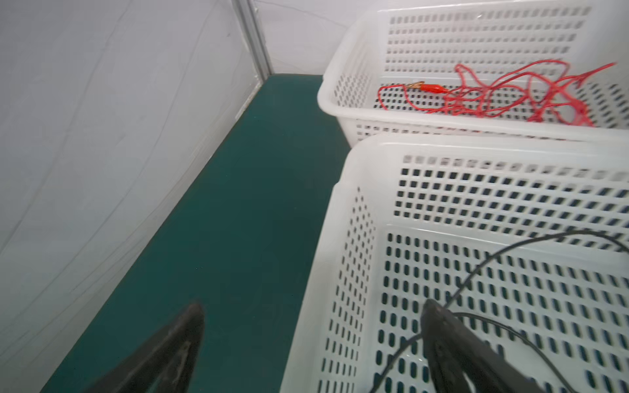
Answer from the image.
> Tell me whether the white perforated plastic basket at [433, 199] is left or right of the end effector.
right
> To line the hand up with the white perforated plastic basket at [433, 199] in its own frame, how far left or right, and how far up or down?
right 13.1 centimeters, down 2.4 centimeters
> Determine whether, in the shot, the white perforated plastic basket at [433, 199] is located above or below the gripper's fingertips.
above
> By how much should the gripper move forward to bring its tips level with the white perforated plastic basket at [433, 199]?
about 13.8 centimeters
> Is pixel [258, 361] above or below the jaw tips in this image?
below
